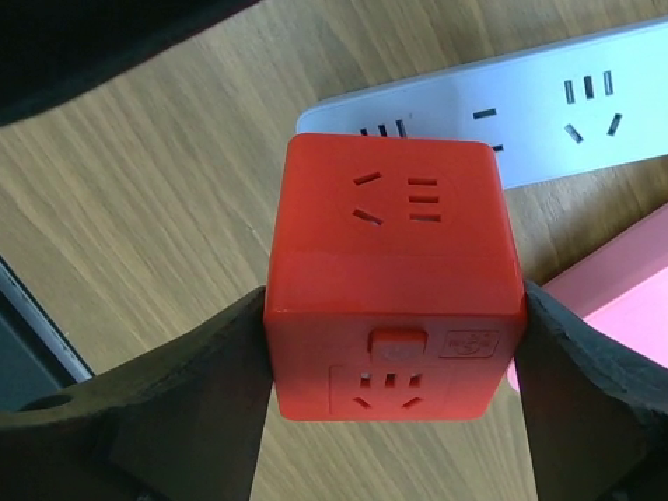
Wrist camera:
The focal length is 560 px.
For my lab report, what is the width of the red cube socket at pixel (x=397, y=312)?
A grasp on the red cube socket at pixel (x=397, y=312) requires a jaw opening of about 5.7 centimetres.
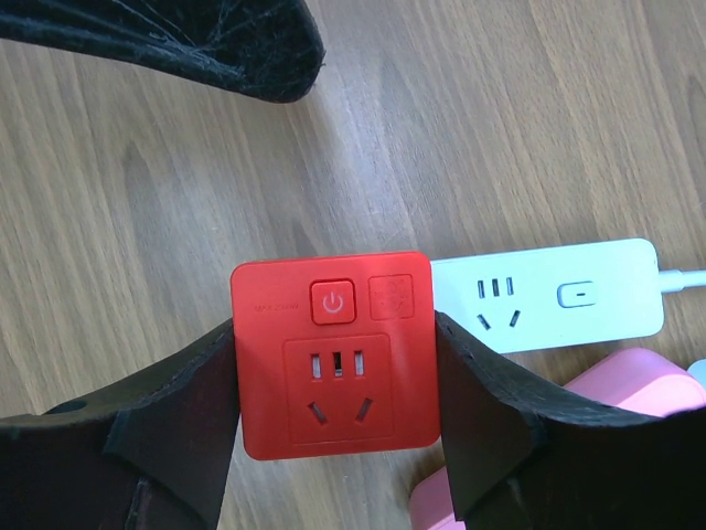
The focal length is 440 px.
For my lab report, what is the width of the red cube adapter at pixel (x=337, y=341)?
A grasp on the red cube adapter at pixel (x=337, y=341) requires a jaw opening of about 5.8 centimetres.
